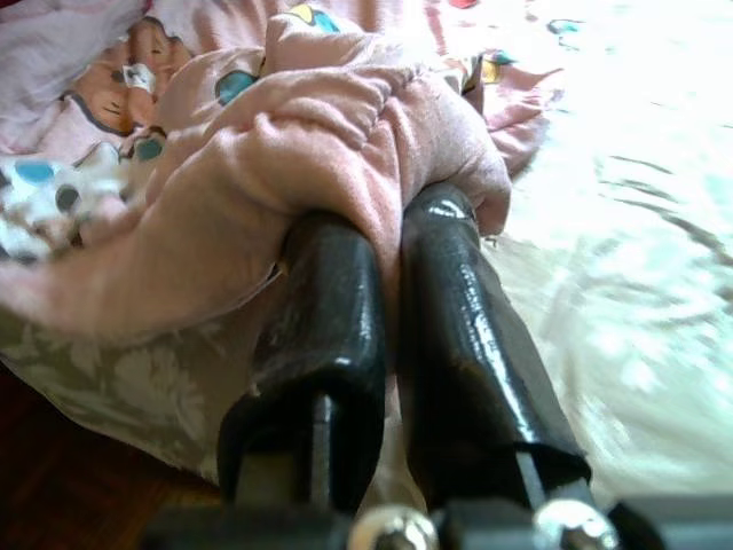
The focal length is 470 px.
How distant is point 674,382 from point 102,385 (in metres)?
0.510

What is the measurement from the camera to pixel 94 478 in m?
0.821

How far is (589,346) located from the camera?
1.379 feet

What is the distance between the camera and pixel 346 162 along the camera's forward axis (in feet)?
0.251

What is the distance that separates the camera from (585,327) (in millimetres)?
432

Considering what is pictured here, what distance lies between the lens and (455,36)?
67.0 cm

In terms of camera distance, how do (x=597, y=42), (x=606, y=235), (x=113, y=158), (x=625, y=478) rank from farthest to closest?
1. (x=597, y=42)
2. (x=606, y=235)
3. (x=113, y=158)
4. (x=625, y=478)

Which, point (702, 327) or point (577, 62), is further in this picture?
point (577, 62)

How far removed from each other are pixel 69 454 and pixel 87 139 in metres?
0.648

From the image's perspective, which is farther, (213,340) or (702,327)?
(702,327)

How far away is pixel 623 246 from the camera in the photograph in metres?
0.493

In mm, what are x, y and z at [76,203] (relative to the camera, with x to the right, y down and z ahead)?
(-255, -60, 413)

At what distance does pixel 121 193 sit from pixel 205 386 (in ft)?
0.632

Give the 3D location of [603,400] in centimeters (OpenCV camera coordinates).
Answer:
(21.0, 11.2, 39.2)

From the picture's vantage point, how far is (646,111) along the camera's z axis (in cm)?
64.4

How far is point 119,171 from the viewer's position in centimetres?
42.9

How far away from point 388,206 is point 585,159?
23.01 inches

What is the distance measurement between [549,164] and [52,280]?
1.779 feet

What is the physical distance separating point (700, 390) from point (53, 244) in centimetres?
59.0

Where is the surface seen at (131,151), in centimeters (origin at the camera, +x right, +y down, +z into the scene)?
(-21.7, -11.2, 43.6)

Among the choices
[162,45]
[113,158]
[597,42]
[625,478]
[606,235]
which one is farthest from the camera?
[597,42]

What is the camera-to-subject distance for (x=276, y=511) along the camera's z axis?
0.165 ft

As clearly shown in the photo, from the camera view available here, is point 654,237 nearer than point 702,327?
No
